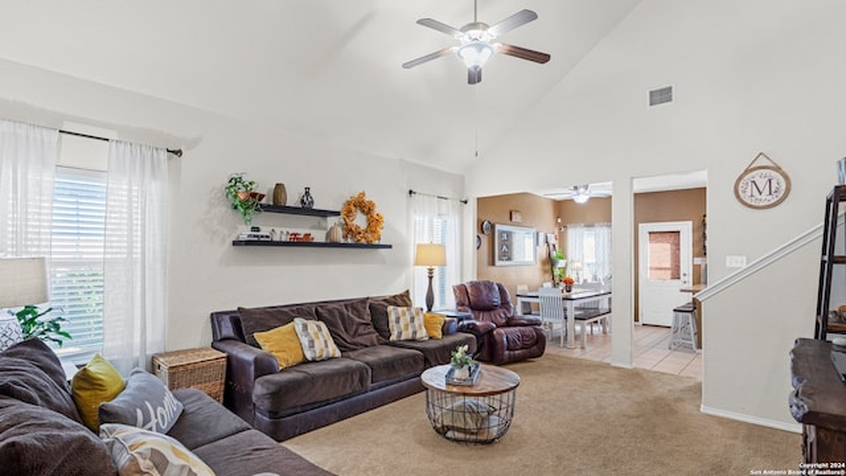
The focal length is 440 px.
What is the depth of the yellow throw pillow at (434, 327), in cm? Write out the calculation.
Endpoints: (434, 312), (434, 339)
Real size ≈ 29.3 cm
Size in the image = 339 − 312 = 27 px
Depth = focal length × real size ÷ size in the image = 440 × 29.3 ÷ 27 = 477.5 cm
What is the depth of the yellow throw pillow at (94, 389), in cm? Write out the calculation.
Endpoints: (114, 366), (82, 420)
Real size ≈ 30.0 cm
Size in the image = √((114 − 82)² + (420 − 366)²) = 63 px
Depth = focal length × real size ÷ size in the image = 440 × 30.0 ÷ 63 = 209.5 cm
